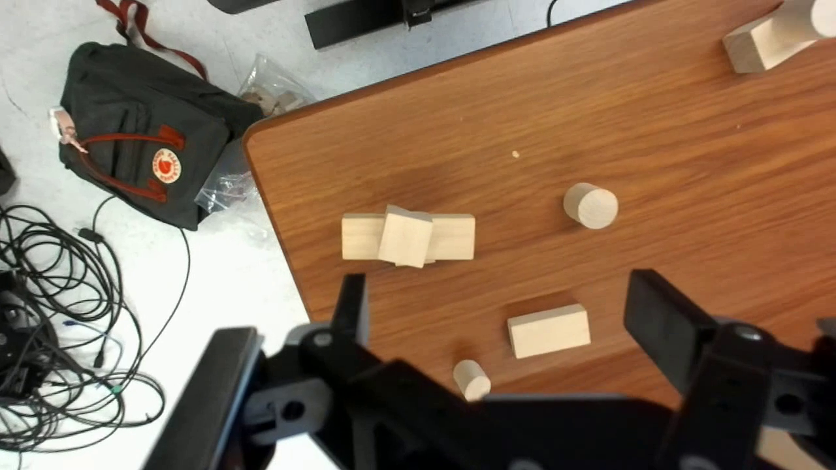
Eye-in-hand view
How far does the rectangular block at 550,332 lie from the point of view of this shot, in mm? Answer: 383 mm
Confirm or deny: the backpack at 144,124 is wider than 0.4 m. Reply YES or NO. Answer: NO
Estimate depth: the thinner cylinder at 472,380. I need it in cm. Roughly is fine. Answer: 39 cm
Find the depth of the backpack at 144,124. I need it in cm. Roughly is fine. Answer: 87 cm
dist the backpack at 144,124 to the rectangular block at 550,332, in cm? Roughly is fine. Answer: 82 cm
